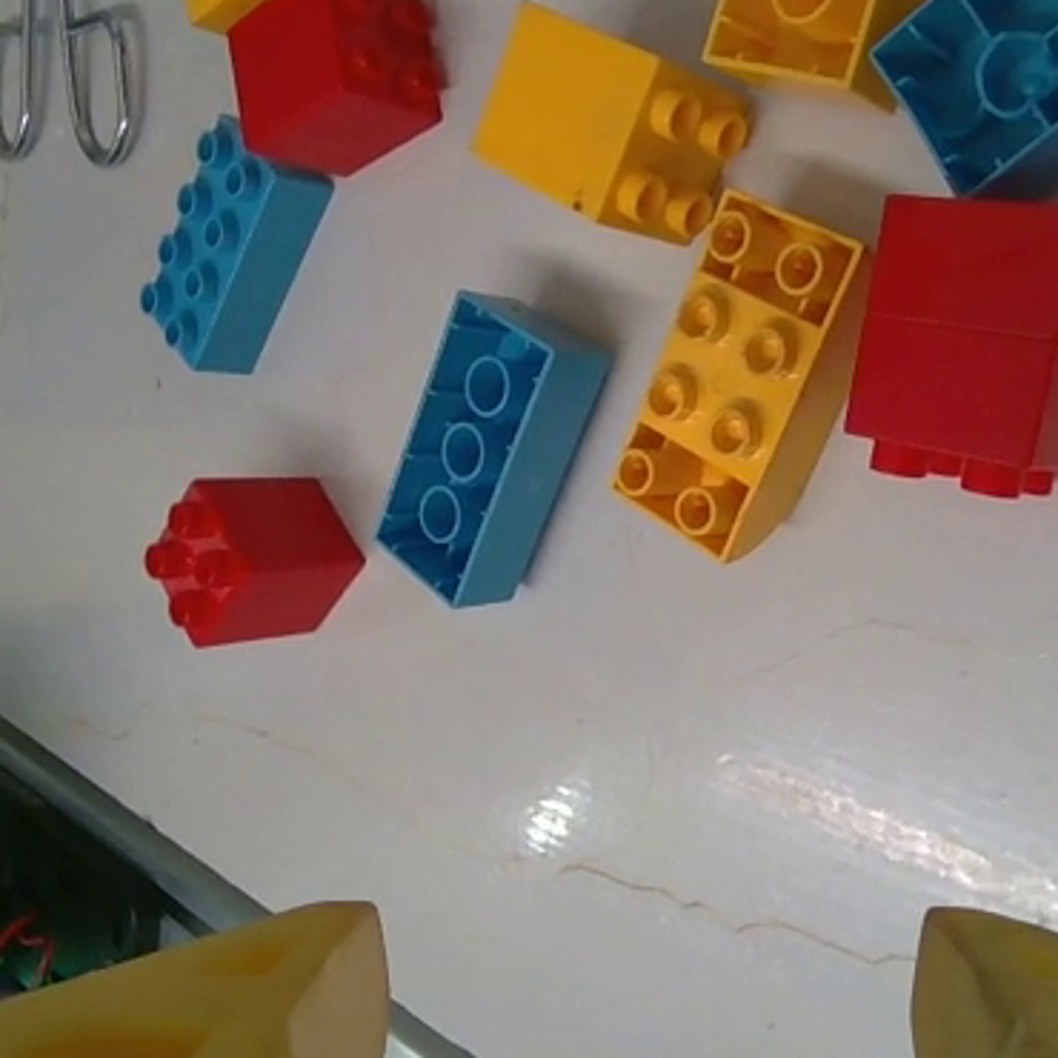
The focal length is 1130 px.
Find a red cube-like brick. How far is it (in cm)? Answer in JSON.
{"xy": [338, 70], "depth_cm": 25.3}
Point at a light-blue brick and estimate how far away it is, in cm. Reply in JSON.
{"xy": [250, 215], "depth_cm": 29.6}
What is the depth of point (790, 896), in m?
0.232
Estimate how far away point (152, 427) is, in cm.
36.5
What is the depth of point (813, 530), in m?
0.223
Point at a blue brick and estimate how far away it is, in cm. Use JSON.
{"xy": [516, 384], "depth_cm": 24.2}
